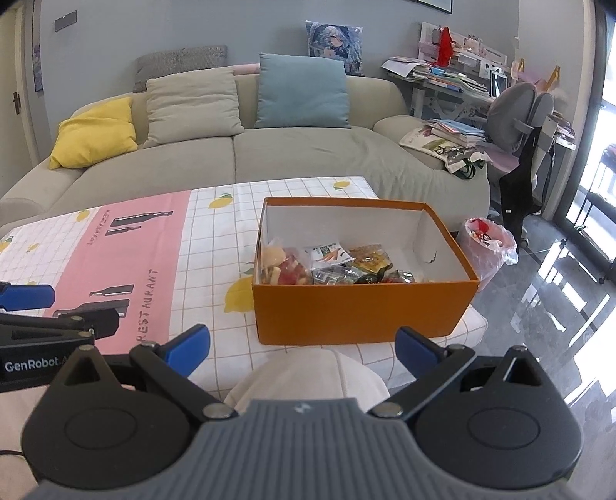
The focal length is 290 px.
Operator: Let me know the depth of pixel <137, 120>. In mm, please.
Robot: about 1107 millimetres
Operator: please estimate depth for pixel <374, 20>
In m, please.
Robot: about 1.242 metres
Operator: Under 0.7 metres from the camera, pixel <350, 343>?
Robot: yes
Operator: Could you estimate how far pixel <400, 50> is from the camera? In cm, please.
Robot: about 138.2 centimetres
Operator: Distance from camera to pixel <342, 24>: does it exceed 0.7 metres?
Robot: yes
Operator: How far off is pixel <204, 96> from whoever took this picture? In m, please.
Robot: about 1.097 metres
